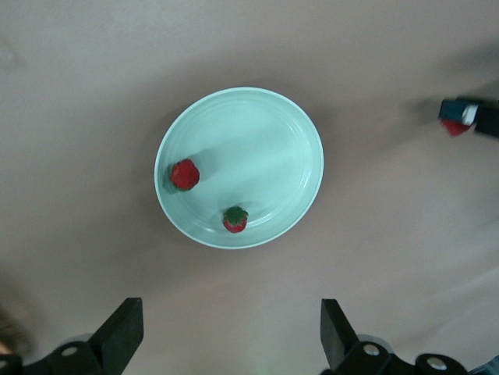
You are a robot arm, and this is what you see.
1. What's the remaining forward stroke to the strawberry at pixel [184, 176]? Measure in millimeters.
171 millimeters
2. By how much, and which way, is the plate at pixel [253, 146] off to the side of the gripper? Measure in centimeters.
right 1.2 centimeters
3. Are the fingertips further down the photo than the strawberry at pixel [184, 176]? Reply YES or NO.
YES
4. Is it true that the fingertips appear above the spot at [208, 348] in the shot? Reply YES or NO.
YES
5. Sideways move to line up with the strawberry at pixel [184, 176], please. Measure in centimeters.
left 6.3 centimeters
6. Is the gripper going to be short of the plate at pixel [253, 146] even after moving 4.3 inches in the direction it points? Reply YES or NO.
YES
